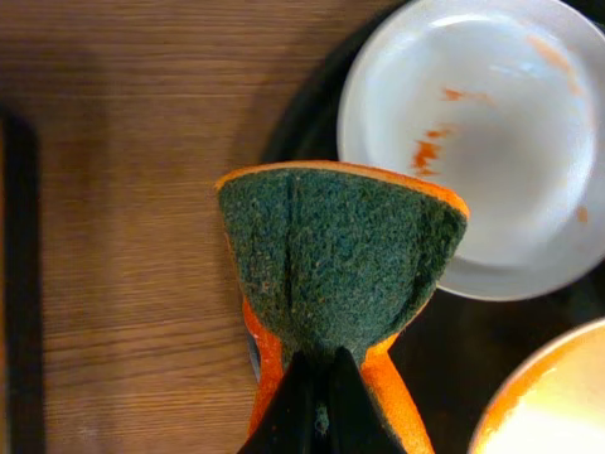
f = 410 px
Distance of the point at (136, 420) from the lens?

244 mm.

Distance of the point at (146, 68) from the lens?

255 mm.

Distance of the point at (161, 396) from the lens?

245 mm.

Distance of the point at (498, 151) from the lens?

251 mm.

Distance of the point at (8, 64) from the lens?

253 mm.

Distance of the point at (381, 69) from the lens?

241 mm.

